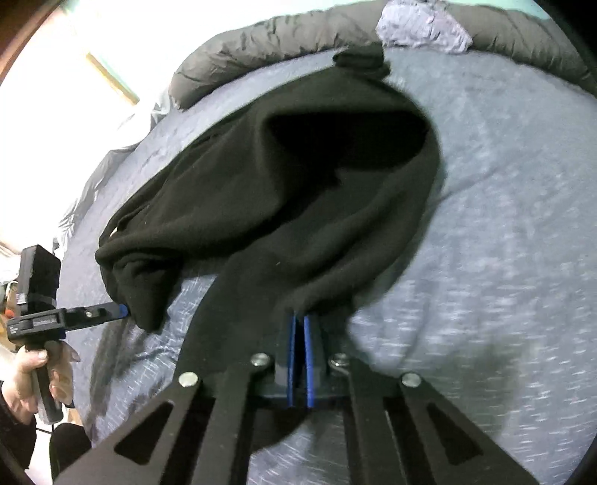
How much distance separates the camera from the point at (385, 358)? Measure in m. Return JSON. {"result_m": 0.124}
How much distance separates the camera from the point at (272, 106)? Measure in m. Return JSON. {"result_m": 0.138}
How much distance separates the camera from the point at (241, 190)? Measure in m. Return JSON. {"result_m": 0.181}
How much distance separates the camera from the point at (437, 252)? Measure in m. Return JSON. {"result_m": 0.139}
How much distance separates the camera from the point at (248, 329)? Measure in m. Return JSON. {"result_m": 0.151}
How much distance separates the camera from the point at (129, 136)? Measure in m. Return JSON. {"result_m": 0.809}
